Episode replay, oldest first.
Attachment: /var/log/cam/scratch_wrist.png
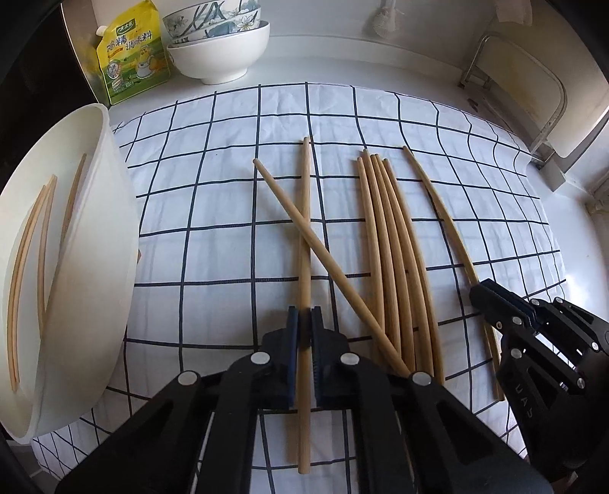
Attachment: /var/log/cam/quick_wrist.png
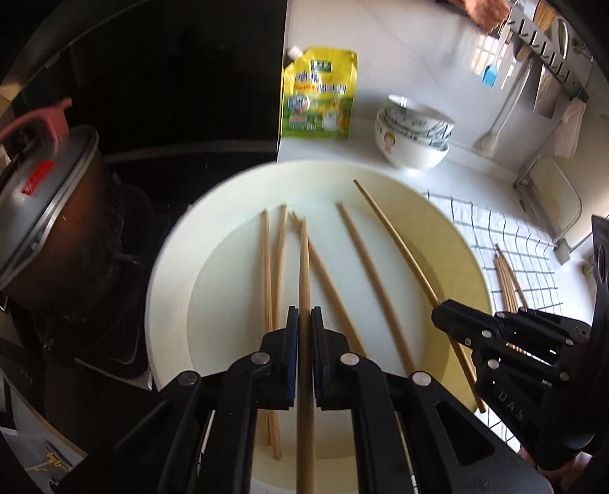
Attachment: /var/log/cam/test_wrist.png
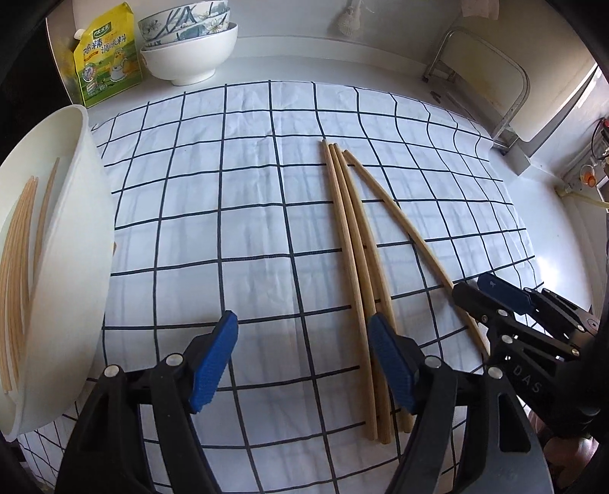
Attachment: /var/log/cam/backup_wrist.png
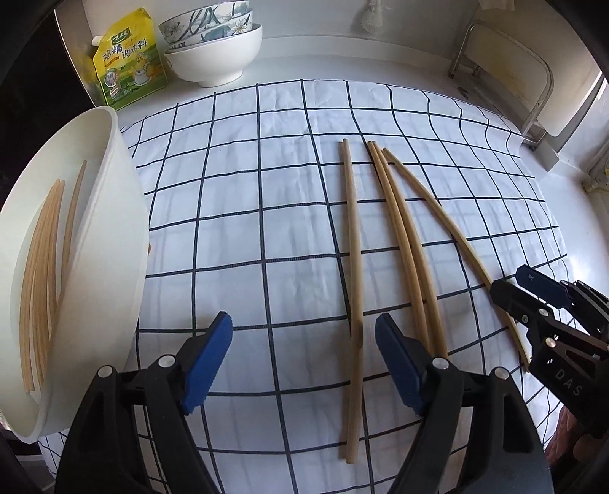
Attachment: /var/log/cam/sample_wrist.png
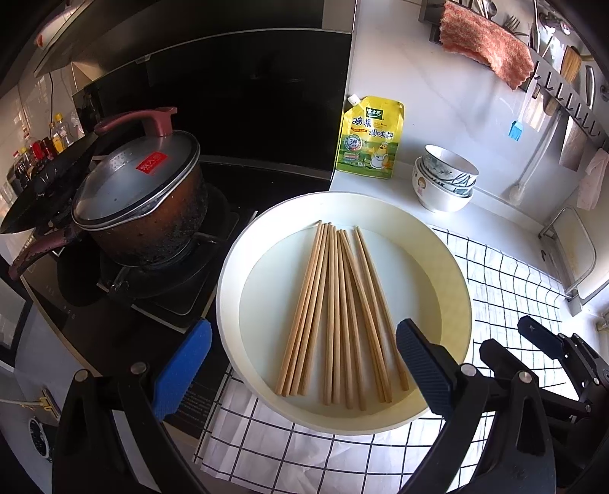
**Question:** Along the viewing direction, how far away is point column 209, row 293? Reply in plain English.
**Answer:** Depth: 29.4 centimeters.

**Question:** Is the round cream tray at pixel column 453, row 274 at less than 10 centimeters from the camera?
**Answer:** no

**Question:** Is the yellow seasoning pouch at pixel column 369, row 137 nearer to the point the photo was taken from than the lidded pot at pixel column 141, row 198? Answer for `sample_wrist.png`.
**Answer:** no

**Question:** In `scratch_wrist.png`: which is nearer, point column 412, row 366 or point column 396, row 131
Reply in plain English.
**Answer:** The closer one is point column 412, row 366.

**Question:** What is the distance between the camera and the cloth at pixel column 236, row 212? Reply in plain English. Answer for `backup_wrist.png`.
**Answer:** It's 15.7 centimeters away.

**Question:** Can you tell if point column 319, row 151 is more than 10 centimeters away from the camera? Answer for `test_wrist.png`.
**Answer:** yes

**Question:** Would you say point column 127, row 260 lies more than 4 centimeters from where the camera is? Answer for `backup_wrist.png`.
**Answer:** yes

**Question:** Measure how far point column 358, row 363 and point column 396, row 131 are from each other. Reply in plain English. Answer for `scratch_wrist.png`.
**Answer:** Roughly 21.6 centimeters in a straight line.

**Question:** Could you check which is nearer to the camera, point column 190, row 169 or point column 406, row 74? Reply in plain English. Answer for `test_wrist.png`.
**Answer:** Point column 190, row 169 is the nearer one.

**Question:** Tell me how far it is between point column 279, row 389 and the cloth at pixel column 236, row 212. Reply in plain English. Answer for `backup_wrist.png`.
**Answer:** I get 11.8 centimeters.

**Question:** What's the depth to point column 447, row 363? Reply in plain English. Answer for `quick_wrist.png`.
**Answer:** Looks like 18.3 centimeters.

